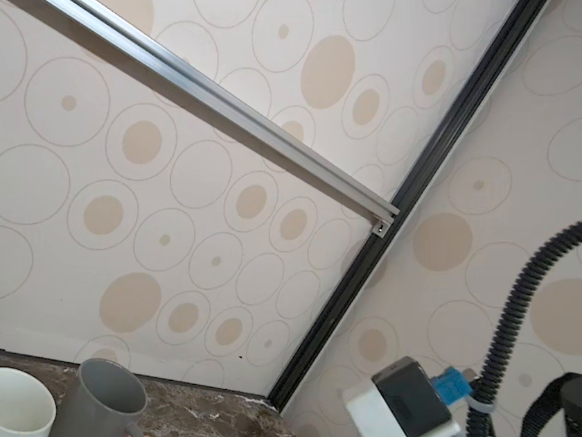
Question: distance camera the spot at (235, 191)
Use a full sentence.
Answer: The spot at (235, 191) appears at a camera distance of 74.5 cm.

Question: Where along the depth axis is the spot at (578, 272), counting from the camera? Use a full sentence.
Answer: Relative to the camera, the spot at (578, 272) sits at a depth of 79.4 cm.

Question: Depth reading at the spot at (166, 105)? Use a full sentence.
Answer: From the look of it, the spot at (166, 105) is 61.1 cm from the camera.

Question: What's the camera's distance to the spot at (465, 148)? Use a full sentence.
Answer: The camera sees the spot at (465, 148) at a depth of 96.1 cm.

